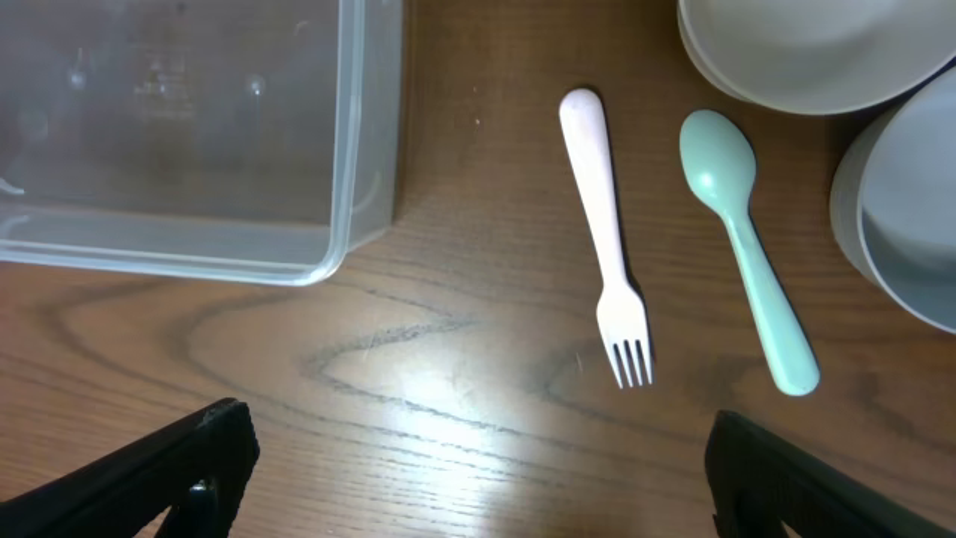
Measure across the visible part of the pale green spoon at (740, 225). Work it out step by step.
Real size ≈ 15.8 cm
Edges: (702, 111), (796, 395)
Apparent size = √((796 − 702)² + (395 − 111)²) = 299 px
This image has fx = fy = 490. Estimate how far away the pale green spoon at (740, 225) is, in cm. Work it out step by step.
Depth = focal length × real size / apparent size = 490 × 15.8 / 299 = 25.9 cm
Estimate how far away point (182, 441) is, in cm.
7.6
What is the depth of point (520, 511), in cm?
29.8
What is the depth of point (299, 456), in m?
0.314
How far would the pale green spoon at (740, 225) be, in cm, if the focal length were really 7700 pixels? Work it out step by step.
Depth = focal length × real size / apparent size = 7700 × 15.8 / 299 = 406.9 cm
